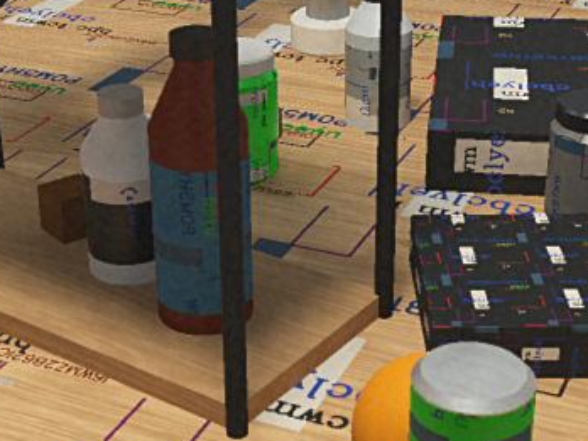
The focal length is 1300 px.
the block at pixel (63, 208) depth:
36 inches.
measured depth of the bottle at pixel (119, 190):
33 inches.
more distant of the point at (70, 163) / the point at (90, 228):
The point at (70, 163).
nearer the camera, the point at (261, 136) or the point at (51, 32):
The point at (261, 136).
depth at the point at (529, 328):
30 inches.
depth reading for the point at (526, 321):
31 inches.
the point at (32, 168) depth value:
42 inches.
